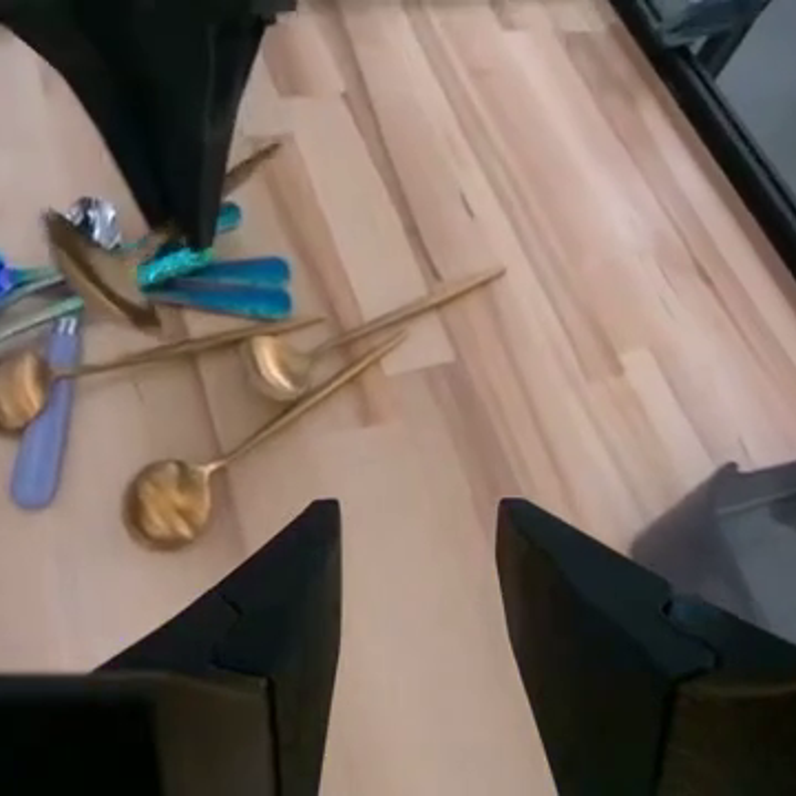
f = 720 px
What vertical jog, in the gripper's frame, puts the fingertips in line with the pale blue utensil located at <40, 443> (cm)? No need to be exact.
8 down
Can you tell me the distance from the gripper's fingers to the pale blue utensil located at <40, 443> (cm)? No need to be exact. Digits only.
27
